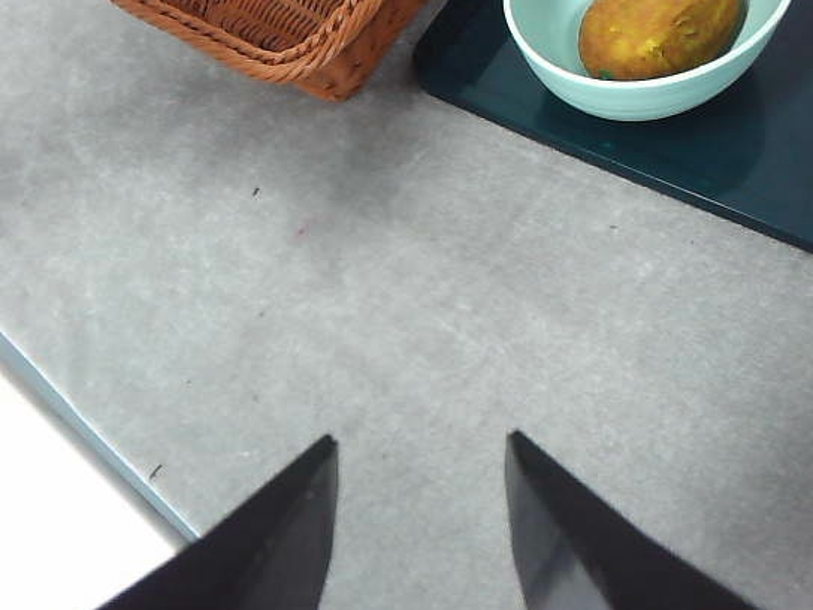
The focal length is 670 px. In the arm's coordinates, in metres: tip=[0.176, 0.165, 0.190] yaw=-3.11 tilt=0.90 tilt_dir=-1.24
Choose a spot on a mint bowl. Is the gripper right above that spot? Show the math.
Mint bowl: at (644, 91)
Spot straight below the gripper: (563, 555)
Offset right in the image ≈ 0.055 m
Offset up in the image ≈ 0.165 m
Image right, in the arm's axes = (cos(yaw), sin(yaw)) = (cos(-3.11), sin(-3.11)) = (-1.000, -0.032)
Image up, in the arm's axes = (-sin(yaw), cos(yaw)) = (0.032, -1.000)
Move = offset right × image right + offset up × image up = 0.055 × (-1.000, -0.032) + 0.165 × (0.032, -1.000) = (-0.050, -0.167) m
Target = tip + move = (0.176, 0.165) + (-0.050, -0.167) = (0.126, -0.002) m
Distance to move = √((-0.050)² + (-0.167)²) = 0.174 m
Lined up (within 0.02 m)? 0.174 ≥ 0.02, so no
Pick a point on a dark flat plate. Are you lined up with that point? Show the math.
Dark flat plate: at (765, 162)
Spot straight below the gripper: (563, 555)
Offset right in the image ≈ 0.103 m
Offset up in the image ≈ 0.159 m
Image right, in the arm's axes = (cos(yaw), sin(yaw)) = (cos(-3.11), sin(-3.11)) = (-1.000, -0.032)
Image up, in the arm's axes = (-sin(yaw), cos(yaw)) = (0.032, -1.000)
Move = offset right × image right + offset up × image up = 0.103 × (-1.000, -0.032) + 0.159 × (0.032, -1.000) = (-0.098, -0.162) m
Target = tip + move = (0.176, 0.165) + (-0.098, -0.162) = (0.078, 0.003) m
Distance to move = √((-0.098)² + (-0.162)²) = 0.189 m
Lined up (within 0.02 m)? 0.189 ≥ 0.02, so no
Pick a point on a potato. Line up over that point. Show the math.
Potato: at (661, 15)
Spot straight below the gripper: (563, 555)
Offset right in the image ≈ 0.068 m
Offset up in the image ≈ 0.208 m
Image right, in the arm's axes = (cos(yaw), sin(yaw)) = (cos(-3.11), sin(-3.11)) = (-1.000, -0.032)
Image up, in the arm's axes = (-sin(yaw), cos(yaw)) = (0.032, -1.000)
Move = offset right × image right + offset up × image up = 0.068 × (-1.000, -0.032) + 0.208 × (0.032, -1.000) = (-0.061, -0.210) m
Target = tip + move = (0.176, 0.165) + (-0.061, -0.210) = (0.115, -0.045) m
Distance to move = √((-0.061)² + (-0.210)²) = 0.219 m
Lined up before the move (within 0.02 m)? 0.219 ≥ 0.02, so no
